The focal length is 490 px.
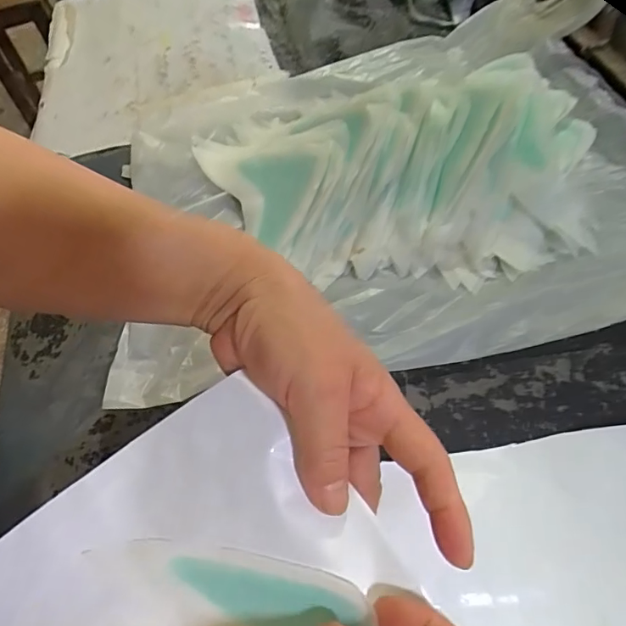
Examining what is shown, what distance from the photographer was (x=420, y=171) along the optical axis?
0.399 m

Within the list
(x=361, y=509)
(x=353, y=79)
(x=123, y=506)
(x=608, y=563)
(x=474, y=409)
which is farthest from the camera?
(x=353, y=79)

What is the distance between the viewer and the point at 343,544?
0.221 metres

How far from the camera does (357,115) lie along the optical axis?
406 mm

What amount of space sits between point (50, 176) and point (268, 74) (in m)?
0.435

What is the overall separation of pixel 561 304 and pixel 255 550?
276 millimetres

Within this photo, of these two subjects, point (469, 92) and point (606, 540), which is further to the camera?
point (469, 92)

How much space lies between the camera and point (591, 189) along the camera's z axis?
0.422 metres

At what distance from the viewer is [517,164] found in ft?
1.252

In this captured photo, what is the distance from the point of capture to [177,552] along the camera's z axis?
0.811ft

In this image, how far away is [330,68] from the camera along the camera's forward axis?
54.1 centimetres

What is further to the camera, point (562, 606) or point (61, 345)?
point (61, 345)

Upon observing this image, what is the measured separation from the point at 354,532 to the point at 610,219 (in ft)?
1.118

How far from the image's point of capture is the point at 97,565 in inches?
10.05

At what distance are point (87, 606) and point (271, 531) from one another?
113 millimetres

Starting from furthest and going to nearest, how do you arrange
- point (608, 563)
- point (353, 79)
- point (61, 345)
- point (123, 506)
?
1. point (353, 79)
2. point (61, 345)
3. point (608, 563)
4. point (123, 506)

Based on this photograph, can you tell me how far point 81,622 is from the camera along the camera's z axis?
25.3 cm

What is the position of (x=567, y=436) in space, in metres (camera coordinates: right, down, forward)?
(0.165, 0.080, 0.320)

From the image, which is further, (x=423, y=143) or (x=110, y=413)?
(x=423, y=143)

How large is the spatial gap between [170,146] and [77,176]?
11.54 inches

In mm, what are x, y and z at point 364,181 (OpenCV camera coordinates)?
(42, -106, 398)

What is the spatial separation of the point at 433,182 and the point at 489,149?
4.8cm

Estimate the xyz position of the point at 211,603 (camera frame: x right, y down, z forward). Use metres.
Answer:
(-0.050, 0.143, 0.243)
